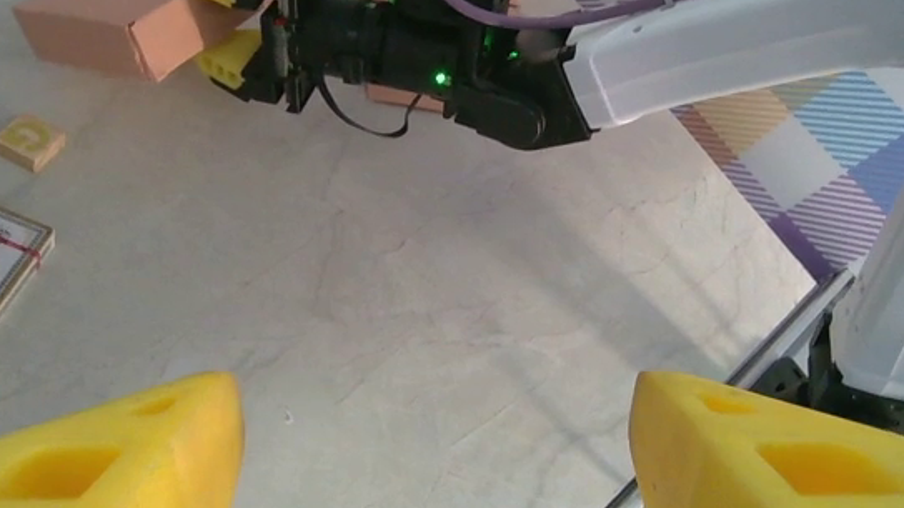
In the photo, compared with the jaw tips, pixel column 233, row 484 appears lower.
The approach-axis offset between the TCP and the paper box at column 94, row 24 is 0.327 meters.
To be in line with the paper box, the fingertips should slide 0.207 meters left.
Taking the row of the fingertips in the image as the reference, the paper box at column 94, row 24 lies above it.
